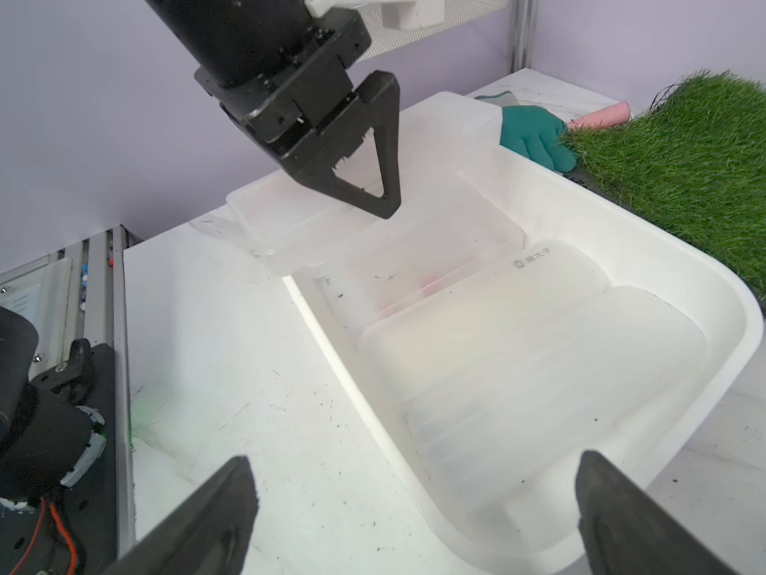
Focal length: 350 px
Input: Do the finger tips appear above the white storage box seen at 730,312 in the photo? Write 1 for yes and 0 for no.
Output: 0
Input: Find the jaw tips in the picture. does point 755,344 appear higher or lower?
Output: higher
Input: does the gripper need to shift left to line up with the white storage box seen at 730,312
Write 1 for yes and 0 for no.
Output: 0
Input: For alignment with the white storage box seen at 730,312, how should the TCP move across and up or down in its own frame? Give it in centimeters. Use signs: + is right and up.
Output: [20.5, -3.6]
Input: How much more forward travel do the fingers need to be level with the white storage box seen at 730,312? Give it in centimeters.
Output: 13.1
